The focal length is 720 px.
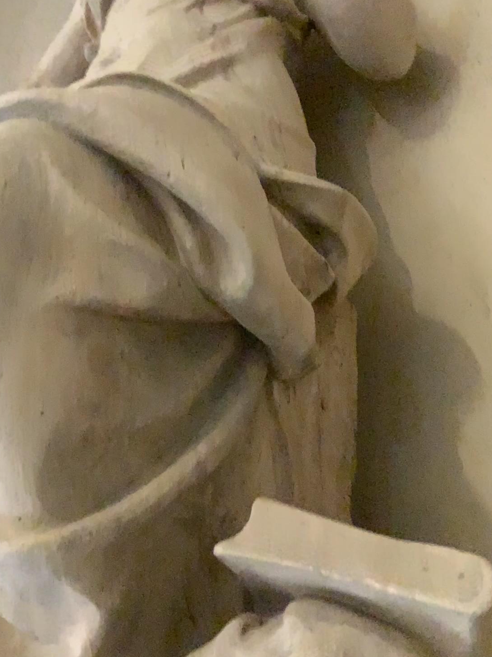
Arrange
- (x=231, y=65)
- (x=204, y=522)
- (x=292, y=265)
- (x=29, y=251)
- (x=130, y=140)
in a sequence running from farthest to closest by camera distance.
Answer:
(x=231, y=65)
(x=292, y=265)
(x=204, y=522)
(x=130, y=140)
(x=29, y=251)

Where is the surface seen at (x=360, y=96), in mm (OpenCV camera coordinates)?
(358, -727, 2277)

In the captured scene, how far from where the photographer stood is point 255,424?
54.3 inches

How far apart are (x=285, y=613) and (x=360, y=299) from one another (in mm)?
1107

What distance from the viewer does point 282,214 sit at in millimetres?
1402

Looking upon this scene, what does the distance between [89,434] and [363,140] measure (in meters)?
1.49

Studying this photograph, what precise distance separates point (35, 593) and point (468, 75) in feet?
5.40

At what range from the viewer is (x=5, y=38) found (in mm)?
3084

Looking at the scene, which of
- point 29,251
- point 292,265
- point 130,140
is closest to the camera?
point 29,251

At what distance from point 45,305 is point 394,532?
44.9 inches

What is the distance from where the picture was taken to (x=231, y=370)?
4.34ft

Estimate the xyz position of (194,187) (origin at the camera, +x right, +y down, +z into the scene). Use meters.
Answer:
(-0.08, -0.22, 1.11)

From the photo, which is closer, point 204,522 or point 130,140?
point 130,140

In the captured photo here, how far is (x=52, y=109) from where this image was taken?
112cm

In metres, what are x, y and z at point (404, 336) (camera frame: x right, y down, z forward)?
(0.42, 0.02, 1.91)

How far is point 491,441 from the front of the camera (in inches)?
63.6

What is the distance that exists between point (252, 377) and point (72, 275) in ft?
1.34

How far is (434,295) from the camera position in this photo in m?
1.86

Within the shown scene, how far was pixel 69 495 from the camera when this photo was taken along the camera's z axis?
3.43ft

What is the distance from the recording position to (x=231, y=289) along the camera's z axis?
3.76 ft

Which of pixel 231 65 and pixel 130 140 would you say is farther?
pixel 231 65

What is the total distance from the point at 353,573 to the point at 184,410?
40cm
